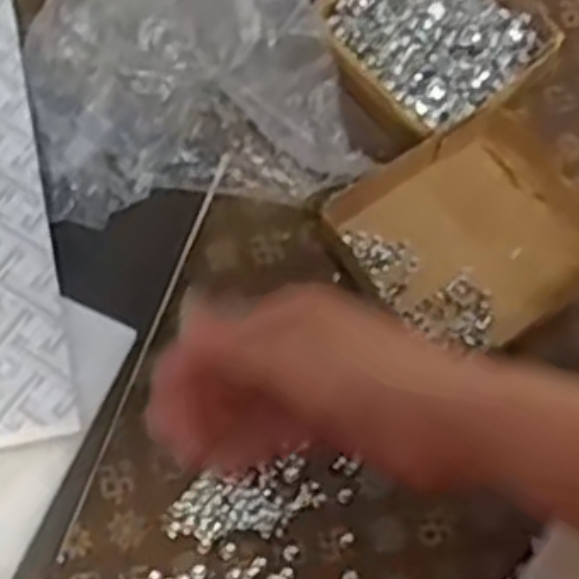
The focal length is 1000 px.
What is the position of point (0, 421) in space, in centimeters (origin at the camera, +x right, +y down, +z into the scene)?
(-17.9, 8.1, 59.8)

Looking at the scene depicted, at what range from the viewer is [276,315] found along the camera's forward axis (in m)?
0.461

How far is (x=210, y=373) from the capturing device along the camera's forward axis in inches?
18.53

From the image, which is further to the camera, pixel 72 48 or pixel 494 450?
pixel 72 48

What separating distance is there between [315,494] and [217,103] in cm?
27.4

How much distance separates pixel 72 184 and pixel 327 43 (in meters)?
0.196

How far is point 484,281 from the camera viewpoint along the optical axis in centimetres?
68.4

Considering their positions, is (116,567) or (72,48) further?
(72,48)

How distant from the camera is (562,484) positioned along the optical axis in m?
0.425

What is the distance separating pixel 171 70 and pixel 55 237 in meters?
0.137

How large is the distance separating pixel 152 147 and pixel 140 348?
134 mm

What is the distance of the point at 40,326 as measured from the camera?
62.2 centimetres

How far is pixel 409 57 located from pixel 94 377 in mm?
310

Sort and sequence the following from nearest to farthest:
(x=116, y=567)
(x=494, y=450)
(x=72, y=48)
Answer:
(x=494, y=450) → (x=116, y=567) → (x=72, y=48)

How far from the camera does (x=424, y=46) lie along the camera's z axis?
71.6cm

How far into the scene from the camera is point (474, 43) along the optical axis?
0.717m

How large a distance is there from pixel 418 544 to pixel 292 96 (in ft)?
1.029

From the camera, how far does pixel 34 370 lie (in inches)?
24.12

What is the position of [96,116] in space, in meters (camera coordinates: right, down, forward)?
(-0.128, -0.114, 0.660)

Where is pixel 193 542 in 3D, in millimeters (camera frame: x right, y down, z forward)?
(-60, 159, 614)

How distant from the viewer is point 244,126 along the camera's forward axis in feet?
2.286

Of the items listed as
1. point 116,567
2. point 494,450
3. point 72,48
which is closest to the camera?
point 494,450
